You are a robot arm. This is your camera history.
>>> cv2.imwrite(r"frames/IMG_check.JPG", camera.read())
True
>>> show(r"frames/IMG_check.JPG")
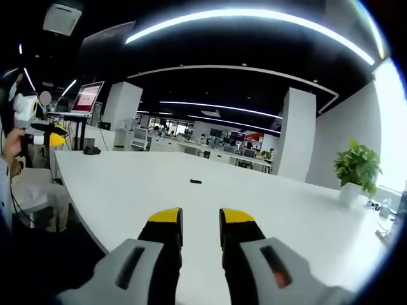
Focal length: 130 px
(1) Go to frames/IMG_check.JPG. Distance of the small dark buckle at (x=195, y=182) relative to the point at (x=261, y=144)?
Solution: 4.77 metres
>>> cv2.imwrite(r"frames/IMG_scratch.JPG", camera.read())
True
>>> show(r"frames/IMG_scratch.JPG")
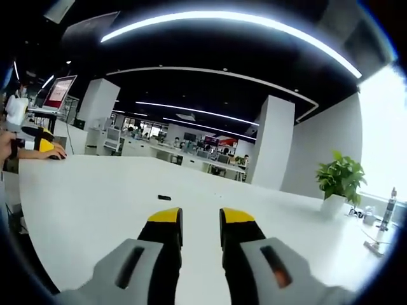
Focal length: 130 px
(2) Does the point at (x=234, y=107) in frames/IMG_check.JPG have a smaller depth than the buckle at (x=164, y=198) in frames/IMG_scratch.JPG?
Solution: no
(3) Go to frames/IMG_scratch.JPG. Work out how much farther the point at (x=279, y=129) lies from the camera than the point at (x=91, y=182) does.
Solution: 2.48 metres
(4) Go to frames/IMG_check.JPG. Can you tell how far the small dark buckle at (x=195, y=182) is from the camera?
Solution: 0.50 metres
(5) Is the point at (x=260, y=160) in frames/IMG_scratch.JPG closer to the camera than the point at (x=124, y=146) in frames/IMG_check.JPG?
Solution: yes
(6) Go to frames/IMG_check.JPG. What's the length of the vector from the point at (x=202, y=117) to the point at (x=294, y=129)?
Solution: 3.32 metres
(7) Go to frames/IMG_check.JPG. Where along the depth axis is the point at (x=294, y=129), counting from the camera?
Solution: 2.51 metres
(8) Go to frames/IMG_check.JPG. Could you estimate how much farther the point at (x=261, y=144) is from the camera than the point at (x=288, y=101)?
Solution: 2.09 metres
